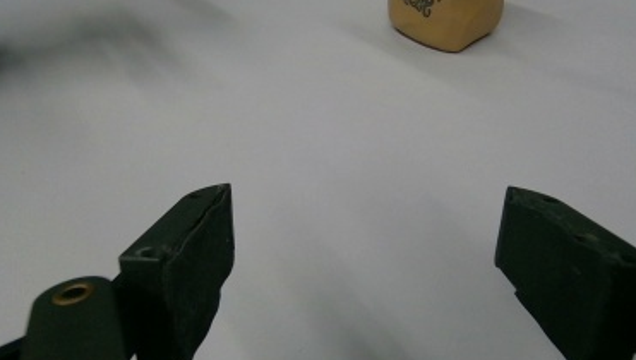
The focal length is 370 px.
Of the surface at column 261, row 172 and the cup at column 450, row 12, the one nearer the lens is the surface at column 261, row 172.
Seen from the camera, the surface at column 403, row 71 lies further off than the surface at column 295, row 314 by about 10.6 cm.
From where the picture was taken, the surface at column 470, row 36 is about 26.4 cm away.
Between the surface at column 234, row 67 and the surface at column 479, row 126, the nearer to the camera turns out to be the surface at column 479, row 126.
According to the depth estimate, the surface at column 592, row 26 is 27.3 cm from the camera.
